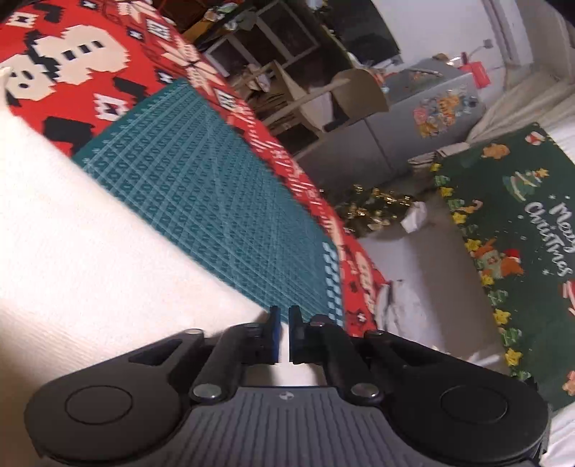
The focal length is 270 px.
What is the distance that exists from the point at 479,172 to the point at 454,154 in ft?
0.67

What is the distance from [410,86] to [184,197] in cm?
181.9

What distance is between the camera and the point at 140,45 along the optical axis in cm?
16.7

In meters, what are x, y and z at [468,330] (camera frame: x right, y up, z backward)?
(0.827, -0.368, -0.979)

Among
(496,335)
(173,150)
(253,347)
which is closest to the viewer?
(253,347)

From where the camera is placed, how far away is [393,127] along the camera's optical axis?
146.0 centimetres

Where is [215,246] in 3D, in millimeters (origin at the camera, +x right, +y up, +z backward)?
(-48, 2, -176)

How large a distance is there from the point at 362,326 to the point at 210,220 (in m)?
0.28

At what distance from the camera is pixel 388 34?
136.9 centimetres

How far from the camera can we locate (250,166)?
0.866 feet

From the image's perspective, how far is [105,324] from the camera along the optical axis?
0.267 ft

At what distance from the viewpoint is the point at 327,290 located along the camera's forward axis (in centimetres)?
30.7

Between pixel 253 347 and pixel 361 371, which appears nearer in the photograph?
pixel 361 371

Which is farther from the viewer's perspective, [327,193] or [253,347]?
[327,193]

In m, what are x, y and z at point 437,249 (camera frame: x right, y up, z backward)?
(0.841, 0.003, -1.335)

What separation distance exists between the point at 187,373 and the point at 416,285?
4.758 ft

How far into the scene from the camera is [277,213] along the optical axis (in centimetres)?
27.4

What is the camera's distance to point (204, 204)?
0.18 meters

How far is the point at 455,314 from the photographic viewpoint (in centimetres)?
107.3

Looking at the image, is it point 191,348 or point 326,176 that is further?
point 326,176

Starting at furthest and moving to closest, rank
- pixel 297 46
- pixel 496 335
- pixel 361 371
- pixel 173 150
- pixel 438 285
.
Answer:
pixel 297 46
pixel 438 285
pixel 496 335
pixel 173 150
pixel 361 371

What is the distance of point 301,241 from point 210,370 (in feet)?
0.77

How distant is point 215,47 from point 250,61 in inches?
10.87
